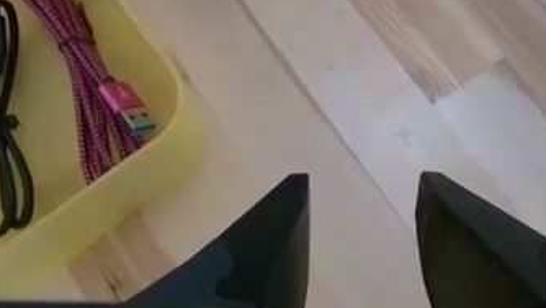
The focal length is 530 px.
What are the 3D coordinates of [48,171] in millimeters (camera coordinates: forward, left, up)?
(261, 106, -7)

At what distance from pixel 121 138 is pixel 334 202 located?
0.100 meters

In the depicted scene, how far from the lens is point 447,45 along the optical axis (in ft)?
0.826

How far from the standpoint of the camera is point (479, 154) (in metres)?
0.237

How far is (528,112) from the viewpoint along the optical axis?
23.8cm

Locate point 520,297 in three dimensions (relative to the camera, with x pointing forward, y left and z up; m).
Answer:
(0.061, -0.029, -0.017)

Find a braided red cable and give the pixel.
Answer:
(54,23)

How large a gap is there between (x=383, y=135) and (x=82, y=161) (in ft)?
0.452

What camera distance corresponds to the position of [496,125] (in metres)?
0.239

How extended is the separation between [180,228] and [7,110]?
0.352 ft

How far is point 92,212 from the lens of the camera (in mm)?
213

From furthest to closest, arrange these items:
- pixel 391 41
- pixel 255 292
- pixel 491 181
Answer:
pixel 391 41 > pixel 491 181 > pixel 255 292

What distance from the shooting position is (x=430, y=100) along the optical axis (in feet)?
0.807

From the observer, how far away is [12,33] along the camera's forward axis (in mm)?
275

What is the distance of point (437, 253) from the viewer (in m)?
0.089

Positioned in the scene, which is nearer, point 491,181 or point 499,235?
point 499,235

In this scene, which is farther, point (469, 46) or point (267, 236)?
point (469, 46)

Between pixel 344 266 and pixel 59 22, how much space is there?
17.8 cm
